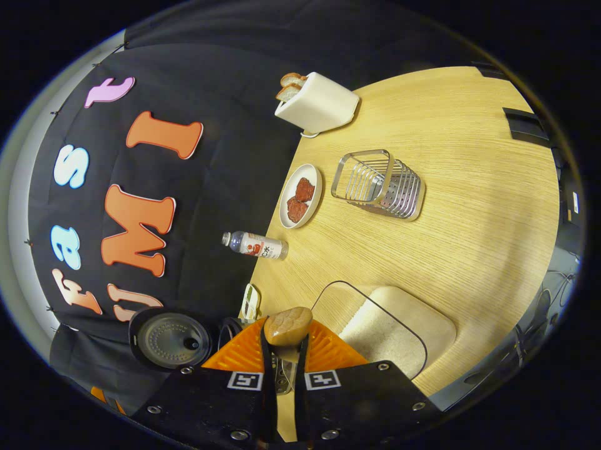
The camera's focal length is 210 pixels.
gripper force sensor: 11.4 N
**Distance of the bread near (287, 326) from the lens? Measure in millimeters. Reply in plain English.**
That's 103 millimetres.

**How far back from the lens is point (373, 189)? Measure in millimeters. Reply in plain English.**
The camera is 295 millimetres from point (373, 189).

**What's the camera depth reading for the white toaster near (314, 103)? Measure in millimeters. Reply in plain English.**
It's roughly 348 millimetres from the lens.

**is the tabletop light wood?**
Yes, light wood.

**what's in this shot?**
A fisheye view of a light wood table with a white toaster, a wire basket, a plate of reddish-brown food, a bottle and a tray, with big colored letters on a black backdrop and a gripper in front.

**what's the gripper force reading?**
The gripper force reads 11.4 N.

